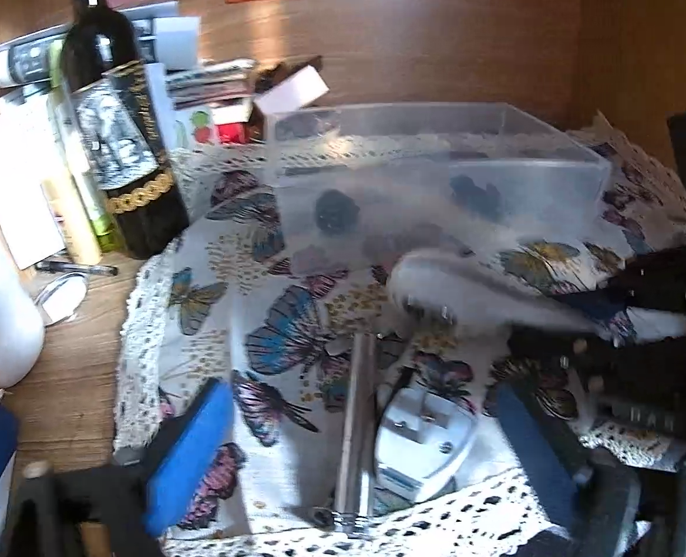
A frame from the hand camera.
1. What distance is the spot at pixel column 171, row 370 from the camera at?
7.1 in
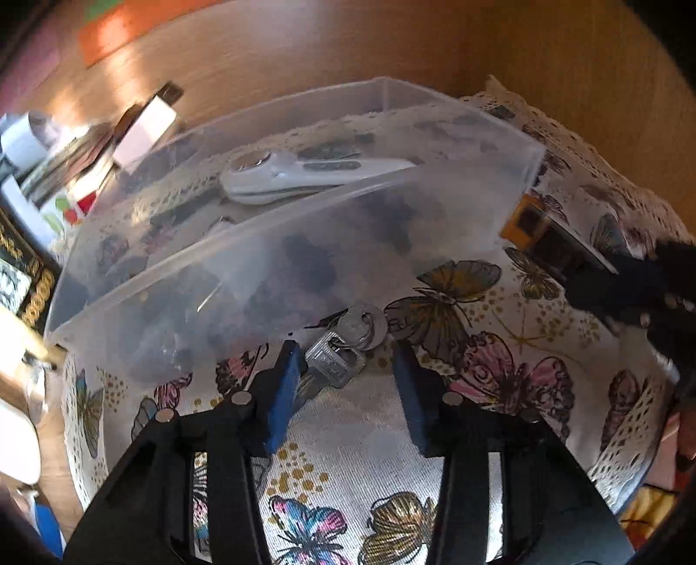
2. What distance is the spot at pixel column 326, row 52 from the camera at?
9.5 in
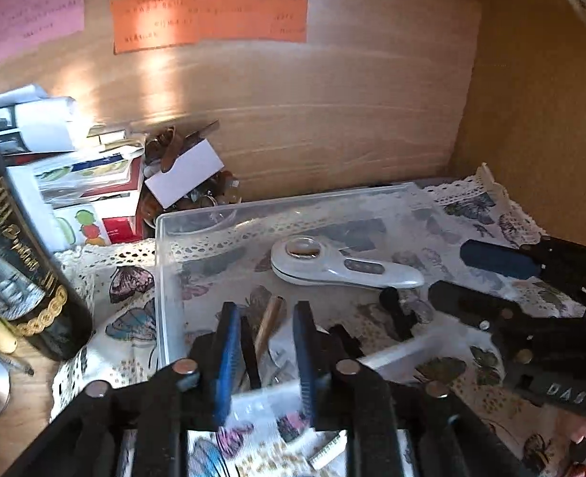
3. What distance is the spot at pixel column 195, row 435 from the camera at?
6.2 in
